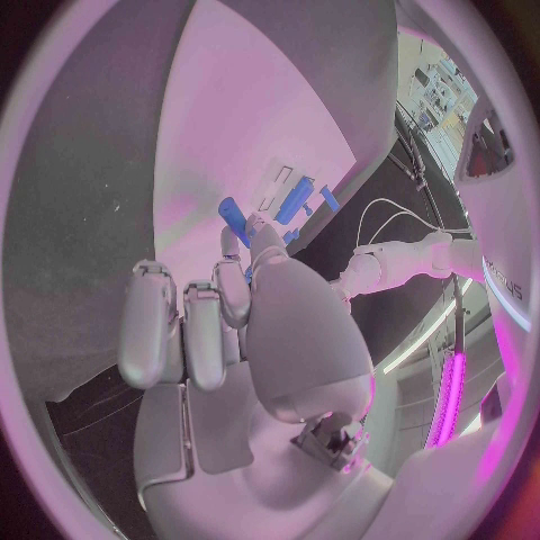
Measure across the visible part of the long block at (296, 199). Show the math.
Actual size ≈ 6.3 cm
Edges: (279, 222), (311, 179)
Size in pixels = √((311 − 279)² + (222 − 179)²) = 54 px
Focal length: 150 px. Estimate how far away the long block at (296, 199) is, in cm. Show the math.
Distance from the camera = focal length × actual size ÷ size in pixels = 150 × 6.3 ÷ 54 = 17.5 cm
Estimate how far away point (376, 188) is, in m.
0.561
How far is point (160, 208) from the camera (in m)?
0.097
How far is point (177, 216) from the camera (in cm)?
11.5
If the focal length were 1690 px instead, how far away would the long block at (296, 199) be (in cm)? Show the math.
Distance from the camera = focal length × actual size ÷ size in pixels = 1690 × 6.3 ÷ 54 = 197.2 cm
